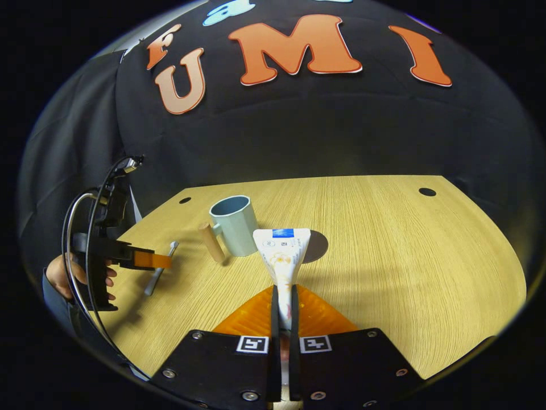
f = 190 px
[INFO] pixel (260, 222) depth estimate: 38 cm
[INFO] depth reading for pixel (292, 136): 50 cm
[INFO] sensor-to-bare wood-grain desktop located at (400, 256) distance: 21 cm
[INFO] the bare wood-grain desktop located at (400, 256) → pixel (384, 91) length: 44 cm
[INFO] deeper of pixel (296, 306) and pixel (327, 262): Pixel (327, 262)
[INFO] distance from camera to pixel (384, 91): 31 cm
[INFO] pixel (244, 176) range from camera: 64 cm
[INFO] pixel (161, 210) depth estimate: 58 cm
